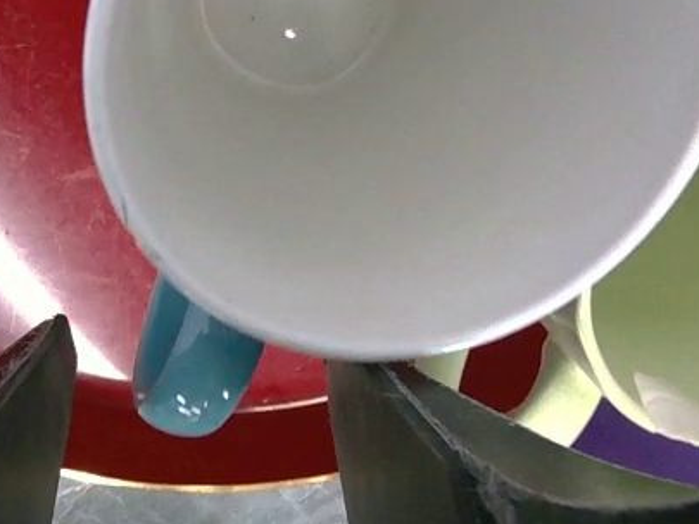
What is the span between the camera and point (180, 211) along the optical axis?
10.6 cm

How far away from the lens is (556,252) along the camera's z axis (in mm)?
112

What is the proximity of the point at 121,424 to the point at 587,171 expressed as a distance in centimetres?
16.2

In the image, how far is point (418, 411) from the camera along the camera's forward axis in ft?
0.32

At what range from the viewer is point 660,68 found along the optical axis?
0.11 metres

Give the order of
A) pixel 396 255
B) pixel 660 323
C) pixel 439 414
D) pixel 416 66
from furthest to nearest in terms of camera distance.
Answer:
pixel 660 323 → pixel 416 66 → pixel 396 255 → pixel 439 414

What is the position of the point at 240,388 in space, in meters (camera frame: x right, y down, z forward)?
(-0.021, 0.024, 0.139)

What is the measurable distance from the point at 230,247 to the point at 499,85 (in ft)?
0.17

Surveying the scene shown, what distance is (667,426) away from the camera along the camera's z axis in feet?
0.50

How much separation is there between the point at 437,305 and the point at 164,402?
0.181 ft

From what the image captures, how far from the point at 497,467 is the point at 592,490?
11 millimetres

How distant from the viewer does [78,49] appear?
0.18 m

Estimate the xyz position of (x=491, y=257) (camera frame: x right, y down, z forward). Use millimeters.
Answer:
(20, -1, 115)

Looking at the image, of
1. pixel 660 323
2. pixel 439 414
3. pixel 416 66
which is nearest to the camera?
pixel 439 414

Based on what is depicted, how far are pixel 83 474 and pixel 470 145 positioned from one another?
0.15 meters

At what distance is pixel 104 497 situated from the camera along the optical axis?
9.80 inches

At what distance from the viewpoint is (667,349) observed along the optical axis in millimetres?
171

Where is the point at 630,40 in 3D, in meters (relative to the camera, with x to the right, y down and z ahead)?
(0.038, -0.030, 0.110)

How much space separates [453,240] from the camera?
11.8 centimetres

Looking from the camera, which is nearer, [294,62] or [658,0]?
[658,0]

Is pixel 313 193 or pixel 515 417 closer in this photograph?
pixel 313 193

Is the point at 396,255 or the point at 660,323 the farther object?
the point at 660,323
